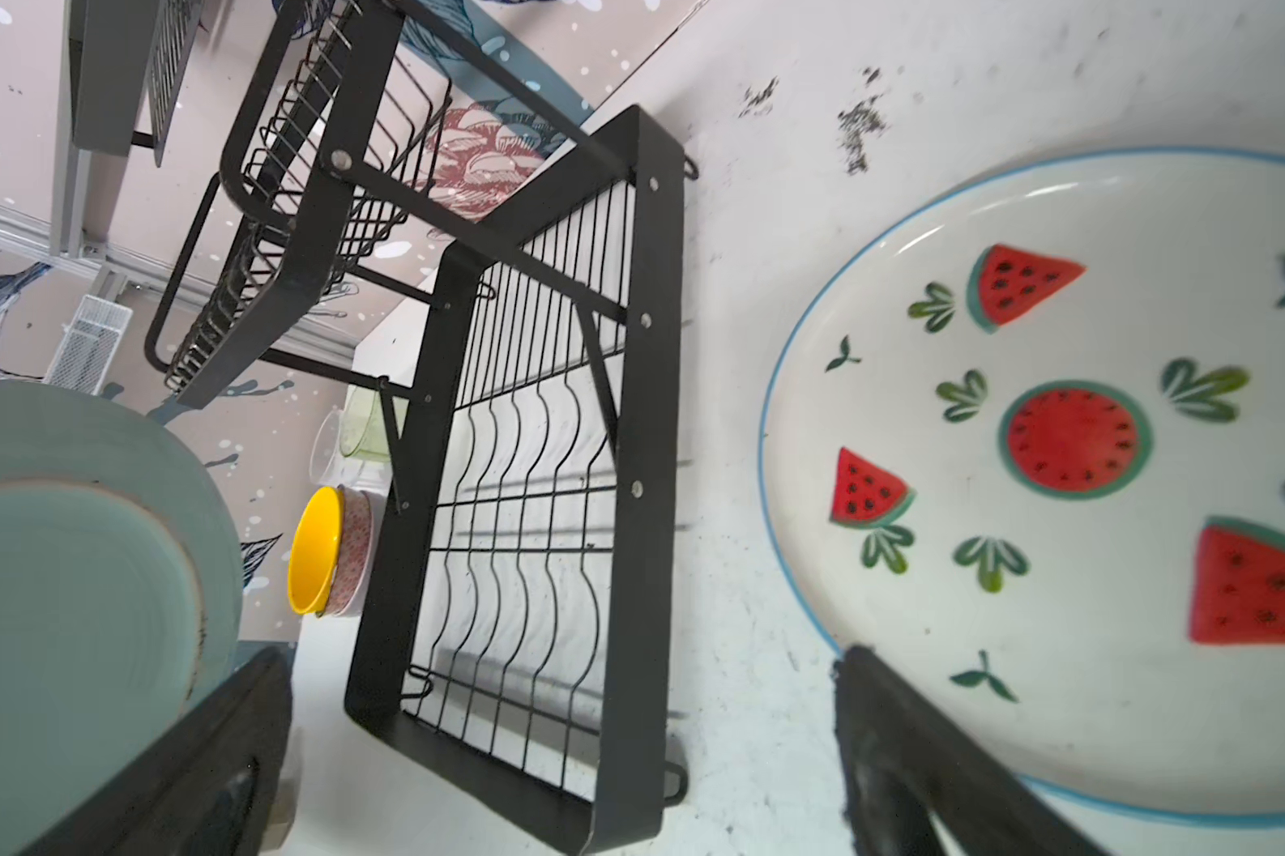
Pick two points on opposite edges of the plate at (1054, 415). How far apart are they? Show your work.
Actual size ≈ 20.6 cm
Edges: (1051, 162), (1051, 787)
Apparent size = 787 − 162 = 625 px
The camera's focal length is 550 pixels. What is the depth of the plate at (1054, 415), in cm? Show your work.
Distance from the camera = focal length × actual size ÷ apparent size = 550 × 20.6 ÷ 625 = 18.1 cm
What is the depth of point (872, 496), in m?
0.24
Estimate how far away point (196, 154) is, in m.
0.68
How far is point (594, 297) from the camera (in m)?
0.31
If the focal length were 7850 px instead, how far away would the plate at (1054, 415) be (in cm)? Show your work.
Distance from the camera = focal length × actual size ÷ apparent size = 7850 × 20.6 ÷ 625 = 258.7 cm
